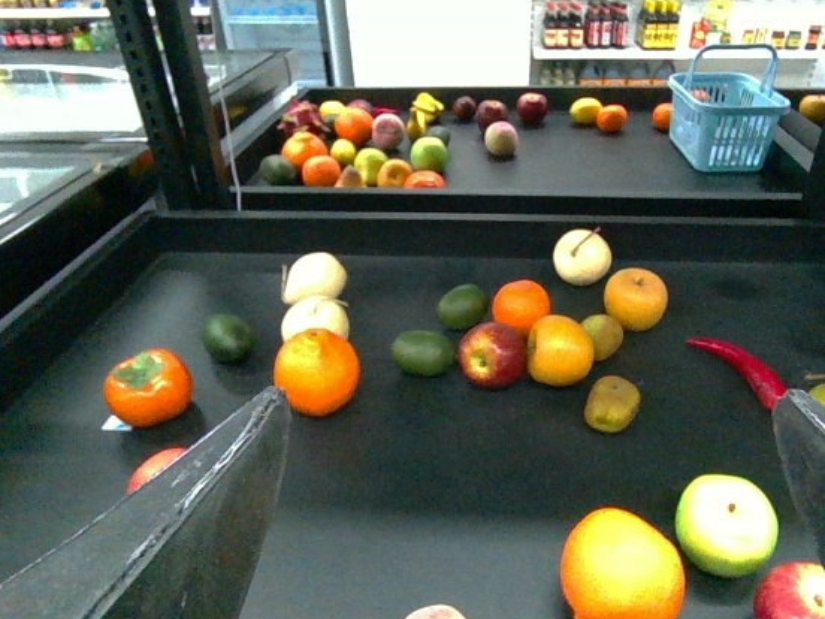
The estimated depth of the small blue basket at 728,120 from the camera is 140.6 cm.
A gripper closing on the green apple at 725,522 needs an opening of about 8.8 cm.
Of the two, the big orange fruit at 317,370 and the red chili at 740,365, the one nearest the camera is the big orange fruit.
